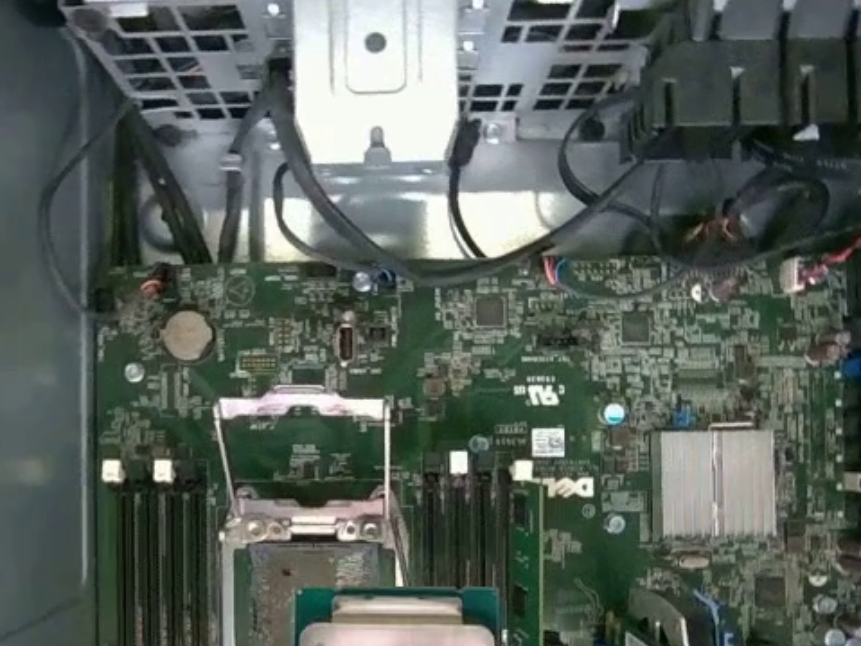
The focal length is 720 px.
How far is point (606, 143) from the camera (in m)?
0.30
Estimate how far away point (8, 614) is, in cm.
23.1
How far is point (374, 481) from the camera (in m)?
0.29
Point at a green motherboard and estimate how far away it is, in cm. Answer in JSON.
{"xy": [552, 414], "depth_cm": 28.7}
